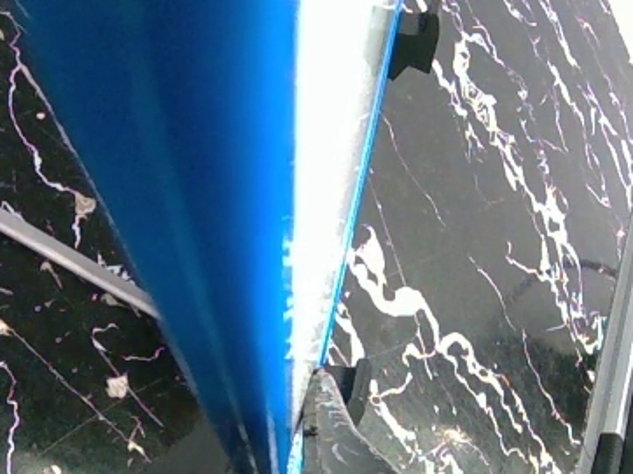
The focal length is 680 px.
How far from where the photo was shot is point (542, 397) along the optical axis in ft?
1.199

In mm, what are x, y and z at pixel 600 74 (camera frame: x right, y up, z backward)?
(201, 115, -497)

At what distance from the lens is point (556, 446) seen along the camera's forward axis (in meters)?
0.370

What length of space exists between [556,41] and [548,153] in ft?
0.273

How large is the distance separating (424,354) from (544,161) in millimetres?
172

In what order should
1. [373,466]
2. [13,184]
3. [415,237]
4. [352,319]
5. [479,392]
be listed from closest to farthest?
[373,466] → [13,184] → [352,319] → [415,237] → [479,392]

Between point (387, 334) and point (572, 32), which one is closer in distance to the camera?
point (387, 334)

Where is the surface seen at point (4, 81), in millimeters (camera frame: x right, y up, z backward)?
(-79, 39, -170)

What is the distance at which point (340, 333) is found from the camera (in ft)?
0.822

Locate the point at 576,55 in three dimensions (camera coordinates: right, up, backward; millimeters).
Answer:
(172, 120, -467)

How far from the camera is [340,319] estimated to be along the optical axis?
251 mm

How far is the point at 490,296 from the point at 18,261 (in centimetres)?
23.5

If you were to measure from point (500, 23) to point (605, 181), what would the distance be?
0.507ft

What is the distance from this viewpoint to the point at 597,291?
1.446ft

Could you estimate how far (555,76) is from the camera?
0.434 metres

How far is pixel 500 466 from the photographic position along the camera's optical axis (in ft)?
1.061

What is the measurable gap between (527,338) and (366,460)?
29.2 centimetres

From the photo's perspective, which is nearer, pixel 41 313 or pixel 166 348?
pixel 41 313

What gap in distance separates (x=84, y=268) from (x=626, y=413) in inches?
14.91

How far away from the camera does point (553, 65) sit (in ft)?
1.424

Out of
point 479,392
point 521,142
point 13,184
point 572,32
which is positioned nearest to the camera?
point 13,184

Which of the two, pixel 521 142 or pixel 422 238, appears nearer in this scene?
pixel 422 238

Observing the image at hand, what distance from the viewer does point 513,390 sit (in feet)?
1.122
